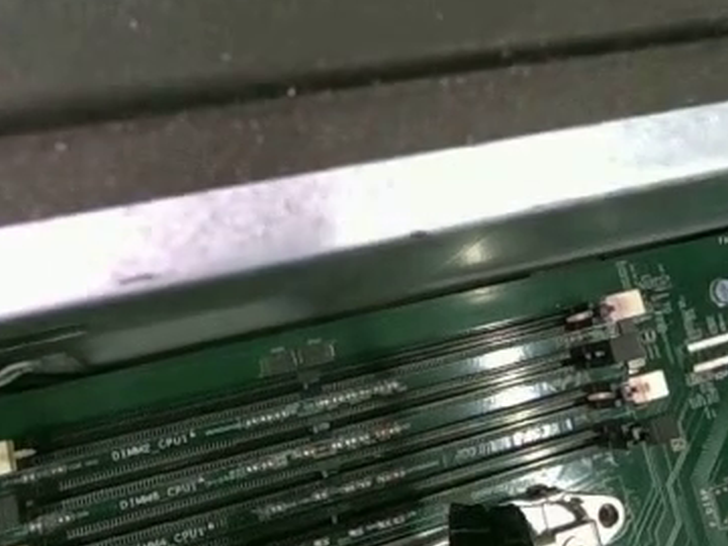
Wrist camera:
point column 39, row 369 depth - 17 cm.
point column 193, row 441 distance from lens - 19 cm.
point column 676, row 223 → point column 11, row 146 length - 18 cm.
point column 676, row 223 camera range - 20 cm.
point column 476, row 449 ↔ point column 470, row 496 distance - 1 cm.
depth at point column 294, row 377 - 19 cm.
shallower of point column 470, row 496 and point column 11, row 146 - Point column 11, row 146.
camera-to-point column 476, row 449 distance - 20 cm.
